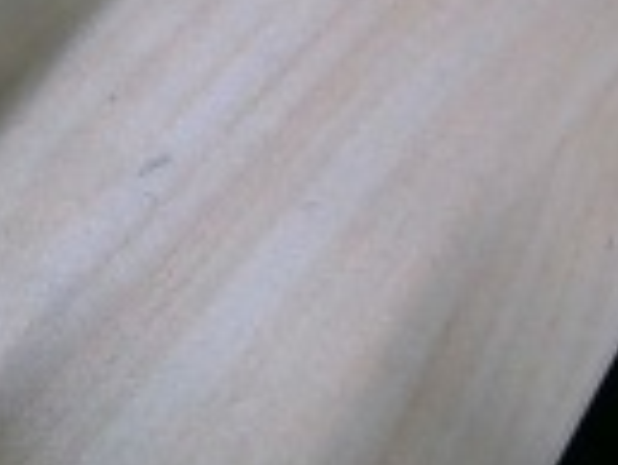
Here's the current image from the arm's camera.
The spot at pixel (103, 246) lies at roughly 12.7 centimeters from the camera.
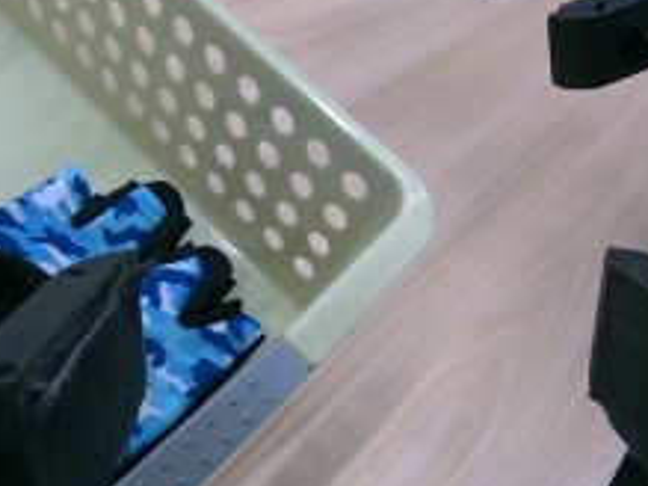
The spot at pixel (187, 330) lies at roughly 20.1 centimeters from the camera.
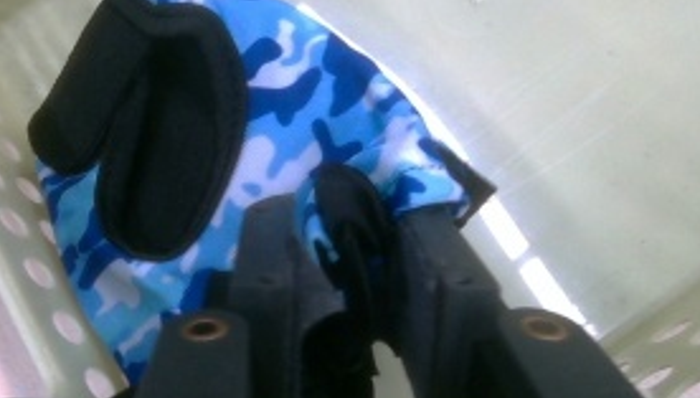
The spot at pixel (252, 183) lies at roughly 9.4 centimeters from the camera.
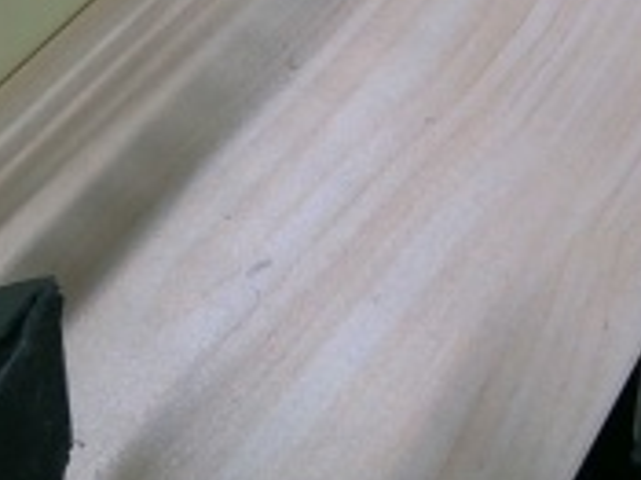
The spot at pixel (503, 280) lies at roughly 13.5 centimeters from the camera.
